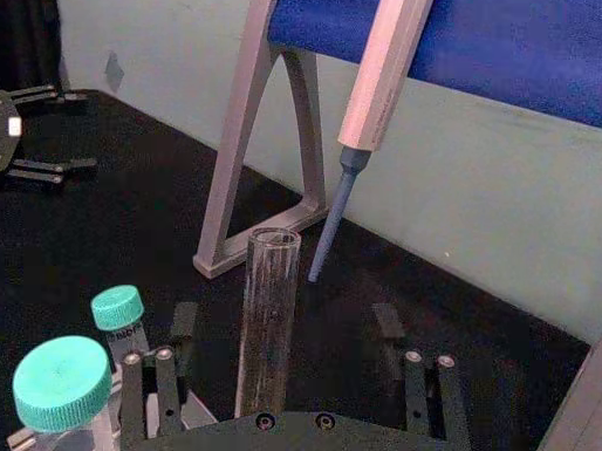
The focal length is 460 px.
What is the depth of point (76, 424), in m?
0.166
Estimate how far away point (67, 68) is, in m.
0.942
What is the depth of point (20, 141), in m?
0.344
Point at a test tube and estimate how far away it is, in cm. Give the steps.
Pixel: (269, 314)
Edges: (243, 321), (292, 325)
Apparent span = √((292 − 243)² + (325 − 321)²) = 49 px
Physical span ≈ 1.7 cm
Depth = focal length × physical span ÷ apparent span = 460 × 1.7 ÷ 49 = 16.0 cm
